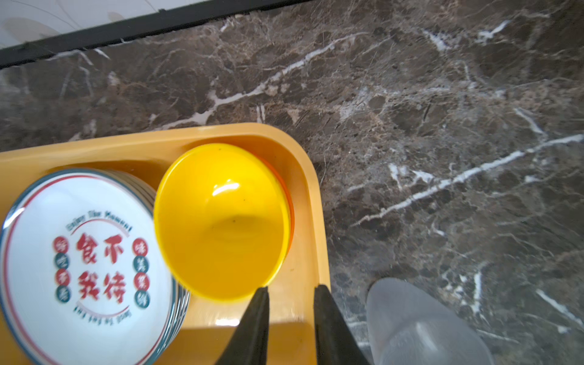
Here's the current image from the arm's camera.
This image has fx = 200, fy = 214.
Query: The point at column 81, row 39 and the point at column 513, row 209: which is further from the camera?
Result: point at column 81, row 39
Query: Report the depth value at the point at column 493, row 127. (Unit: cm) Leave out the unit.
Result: 19.9
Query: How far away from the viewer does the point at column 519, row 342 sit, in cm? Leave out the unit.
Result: 20.2
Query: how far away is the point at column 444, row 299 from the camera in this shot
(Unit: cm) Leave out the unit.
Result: 20.8
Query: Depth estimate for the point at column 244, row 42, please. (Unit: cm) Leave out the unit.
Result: 22.1
